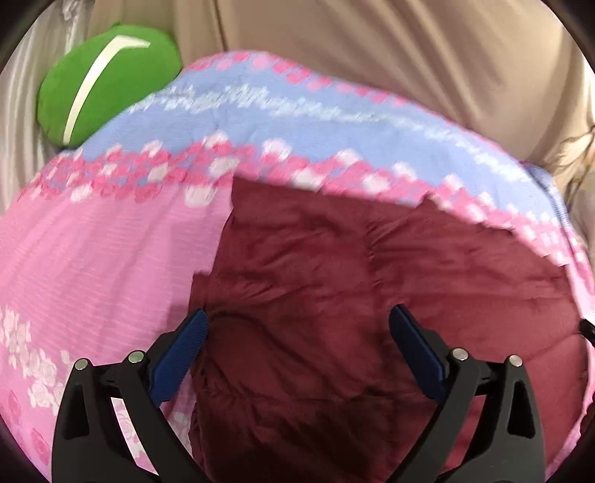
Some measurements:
The distance of point (119,339) from the floral quilt seen at (111,260) is about 72 millimetres.
Of the two, point (447,361) and the floral quilt seen at (111,260), the one nearest the camera is point (447,361).
From where the picture was taken, point (447,350) is about 68 millimetres away.
Of point (388,68) and point (125,341), nearest the camera position is point (125,341).
Point (199,128) and point (119,339) differ in depth, and the closer of them is point (119,339).
In camera coordinates, point (208,234) has a depth of 186 millimetres.
Point (447,350) and point (199,128) sit about 361 millimetres from each other.
